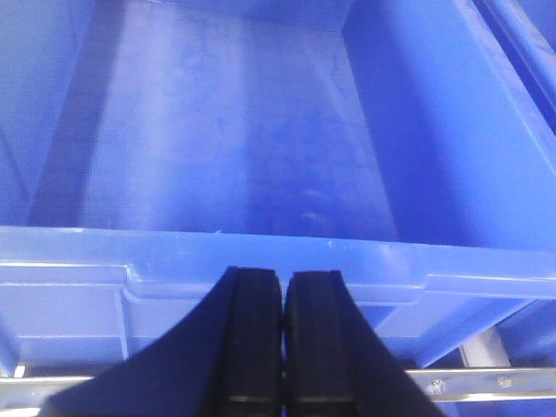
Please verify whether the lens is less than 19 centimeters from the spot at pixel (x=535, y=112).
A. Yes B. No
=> B
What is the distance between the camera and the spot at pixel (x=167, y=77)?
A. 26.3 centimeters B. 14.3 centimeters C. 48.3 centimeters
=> C
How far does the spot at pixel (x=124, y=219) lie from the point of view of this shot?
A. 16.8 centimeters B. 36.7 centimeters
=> B
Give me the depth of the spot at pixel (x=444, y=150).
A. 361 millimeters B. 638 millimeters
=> A
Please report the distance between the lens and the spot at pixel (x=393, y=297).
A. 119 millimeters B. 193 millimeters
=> B
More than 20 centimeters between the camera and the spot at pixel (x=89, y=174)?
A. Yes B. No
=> A
